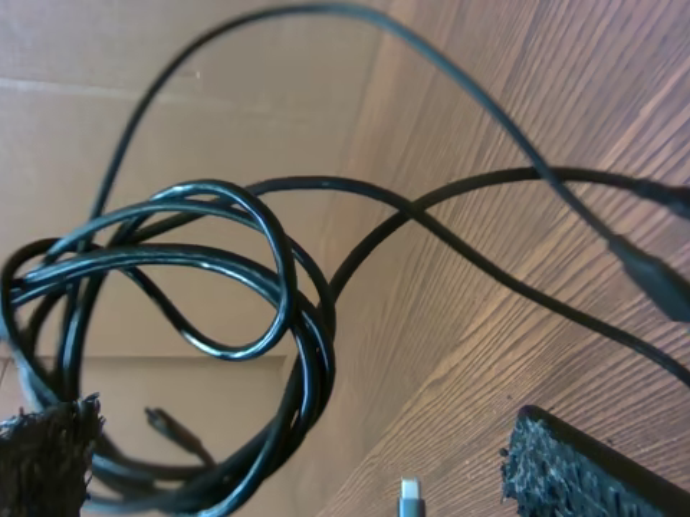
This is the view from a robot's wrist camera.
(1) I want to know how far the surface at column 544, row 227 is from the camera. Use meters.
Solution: 0.316 meters
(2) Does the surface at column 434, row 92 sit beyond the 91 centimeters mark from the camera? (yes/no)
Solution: No
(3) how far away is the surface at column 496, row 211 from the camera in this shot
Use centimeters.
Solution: 36.1 centimeters
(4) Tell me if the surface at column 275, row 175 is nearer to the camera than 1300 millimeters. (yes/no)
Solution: Yes
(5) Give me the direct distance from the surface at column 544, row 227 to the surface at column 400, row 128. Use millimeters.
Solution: 247 millimeters
